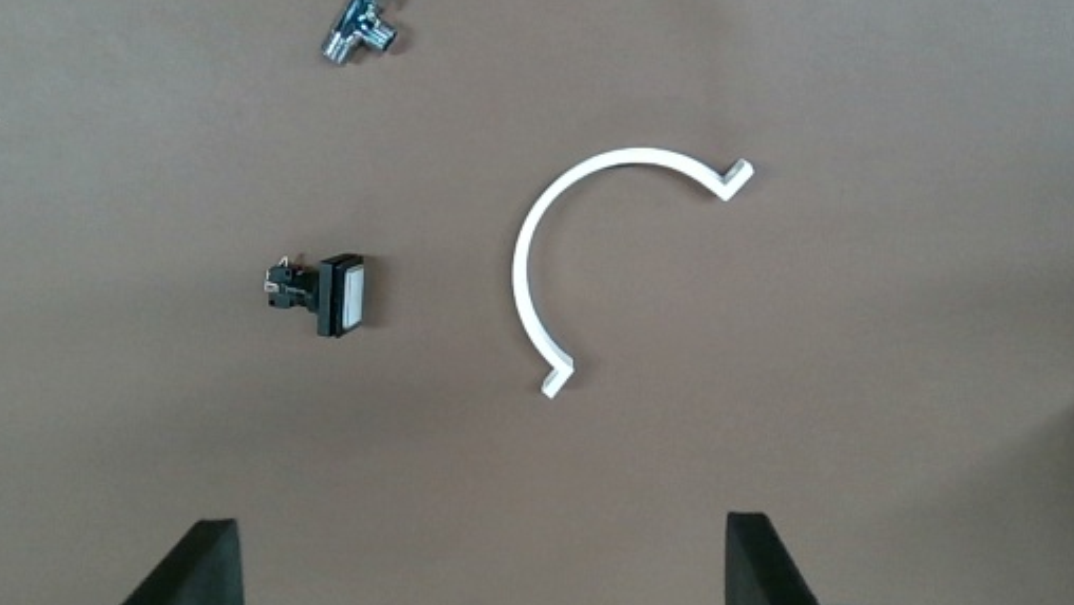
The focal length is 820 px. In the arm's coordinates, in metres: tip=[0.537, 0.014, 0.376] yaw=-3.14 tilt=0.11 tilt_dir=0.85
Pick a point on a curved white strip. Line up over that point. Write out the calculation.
Curved white strip: at (728, 182)
Where the gripper would land: (565, 220)
Gap right in the picture ≈ 0.104 m
Gap up in the picture ≈ 0.025 m
Picture right, in the arm's axes = (cos(yaw), sin(yaw)) = (cos(-3.14), sin(-3.14)) = (-1.000, -0.002)
Picture up, in the arm's axes = (-sin(yaw), cos(yaw)) = (0.002, -1.000)
Move = gap right * picture right + gap up * picture up = 0.104 * (-1.000, -0.002) + 0.025 * (0.002, -1.000) = (-0.104, -0.025) m
Target = tip + move = (0.537, 0.014) + (-0.104, -0.025) = (0.433, -0.011) m
Distance to move = sqrt((-0.104)^2 + (-0.025)^2) = 0.107 m
Lined up before the move (within 0.02 m)? 0.107 >= 0.02, so no
